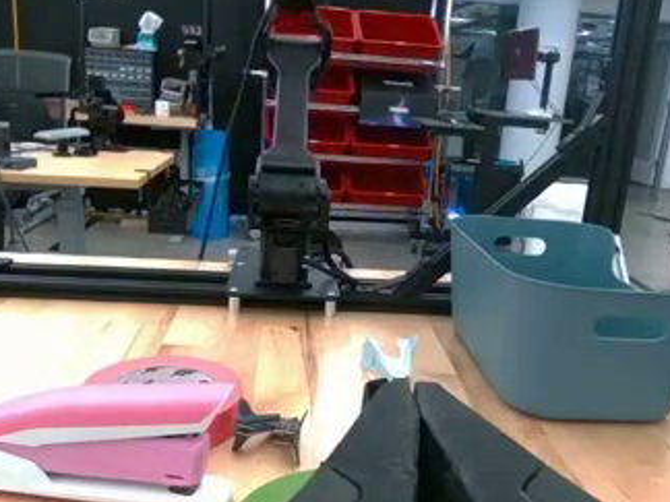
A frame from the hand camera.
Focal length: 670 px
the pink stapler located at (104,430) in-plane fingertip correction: left: 15.5 cm; down: 14.6 cm
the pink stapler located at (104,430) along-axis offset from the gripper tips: 23.9 cm
